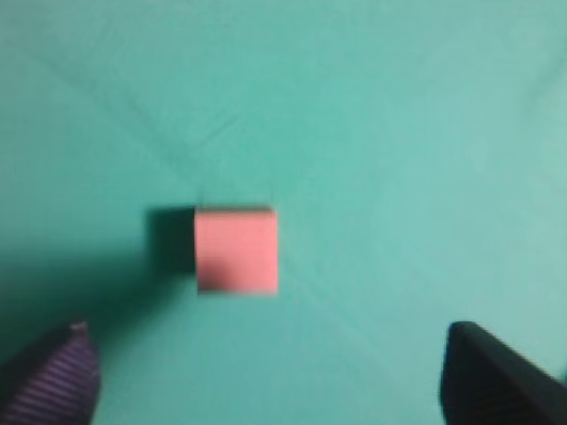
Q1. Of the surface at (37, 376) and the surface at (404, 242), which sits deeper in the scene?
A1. surface at (404, 242)

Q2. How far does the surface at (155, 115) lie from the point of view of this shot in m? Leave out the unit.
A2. 0.216

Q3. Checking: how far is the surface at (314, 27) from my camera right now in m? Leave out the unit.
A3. 0.218

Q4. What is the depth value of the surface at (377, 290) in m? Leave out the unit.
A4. 0.243

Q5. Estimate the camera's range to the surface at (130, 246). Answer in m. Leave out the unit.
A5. 0.221

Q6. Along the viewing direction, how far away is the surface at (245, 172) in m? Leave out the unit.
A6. 0.225

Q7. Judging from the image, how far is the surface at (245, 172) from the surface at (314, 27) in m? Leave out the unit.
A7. 0.067

